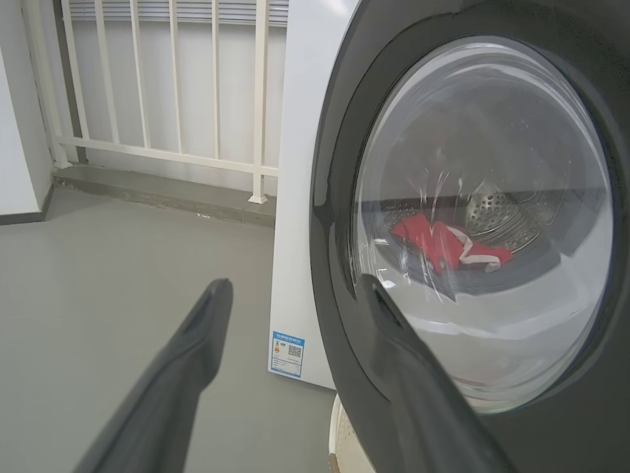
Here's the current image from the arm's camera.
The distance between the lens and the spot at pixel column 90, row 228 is 1157 mm.
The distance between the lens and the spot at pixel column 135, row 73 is 1151 mm.
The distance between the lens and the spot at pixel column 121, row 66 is 1152 mm.
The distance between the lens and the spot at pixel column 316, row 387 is 650 mm.
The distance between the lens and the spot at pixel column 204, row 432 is 545 mm.
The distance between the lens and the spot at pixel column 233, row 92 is 1109 mm.
